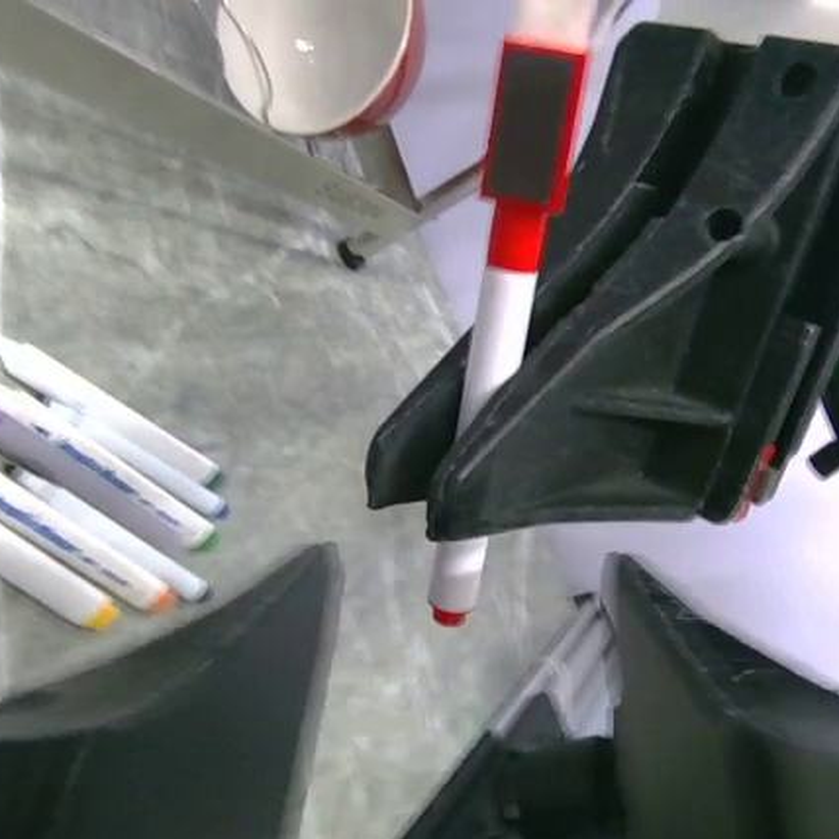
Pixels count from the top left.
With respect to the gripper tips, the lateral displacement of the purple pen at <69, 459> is 145 mm left.
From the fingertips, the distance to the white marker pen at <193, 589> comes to 187 mm.
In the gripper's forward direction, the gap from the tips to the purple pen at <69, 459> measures 89 mm.
